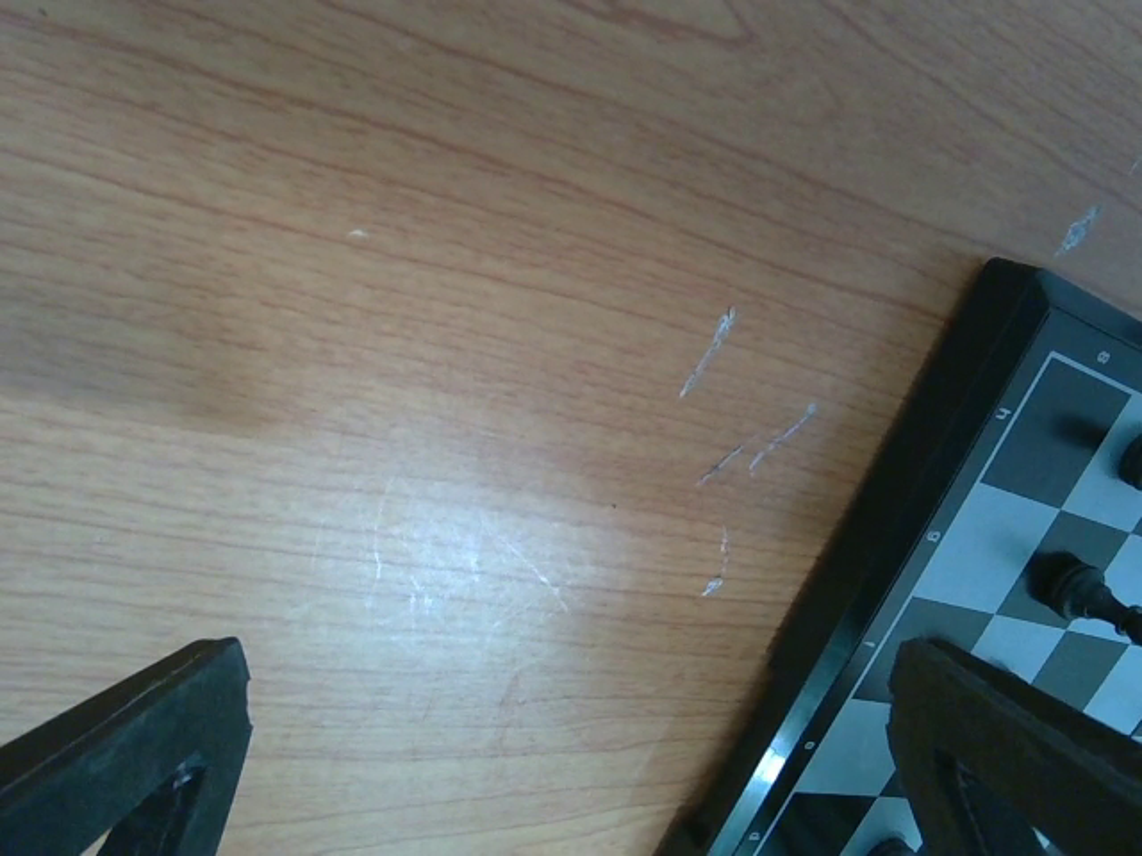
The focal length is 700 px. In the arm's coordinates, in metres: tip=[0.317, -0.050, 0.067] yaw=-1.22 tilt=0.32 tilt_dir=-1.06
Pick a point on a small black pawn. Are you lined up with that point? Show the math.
Small black pawn: pixel (1076, 589)
Where the gripper would land: (487, 503)
Gap right in the picture ≈ 0.147 m
Gap up in the picture ≈ -0.038 m
Picture right, in the arm's axes = (cos(yaw), sin(yaw)) = (cos(-1.22), sin(-1.22)) = (0.344, -0.939)
Picture up, in the arm's axes = (-sin(yaw), cos(yaw)) = (0.939, 0.344)
Move = gap right × picture right + gap up × picture up = 0.147 × (0.344, -0.939) + (-0.038) × (0.939, 0.344) = (0.015, -0.151) m
Target = tip + move = (0.317, -0.050) + (0.015, -0.151) = (0.332, -0.201) m
Distance to move = √(0.015² + (-0.151)²) = 0.152 m
Lined up (within 0.02 m)? 0.152 ≥ 0.02, so no
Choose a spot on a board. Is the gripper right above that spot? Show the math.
Board: pixel (993, 477)
Where the gripper would land: (487, 503)
Gap right in the picture ≈ 0.115 m
Gap up in the picture ≈ -0.003 m
Picture right, in the arm's axes = (cos(yaw), sin(yaw)) = (cos(-1.22), sin(-1.22)) = (0.344, -0.939)
Picture up, in the arm's axes = (-sin(yaw), cos(yaw)) = (0.939, 0.344)
Move = gap right × picture right + gap up × picture up = 0.115 × (0.344, -0.939) + (-0.003) × (0.939, 0.344) = (0.037, -0.109) m
Target = tip + move = (0.317, -0.050) + (0.037, -0.109) = (0.354, -0.159) m
Distance to move = √(0.037² + (-0.109)²) = 0.115 m
Lined up (within 0.02 m)? 0.115 ≥ 0.02, so no
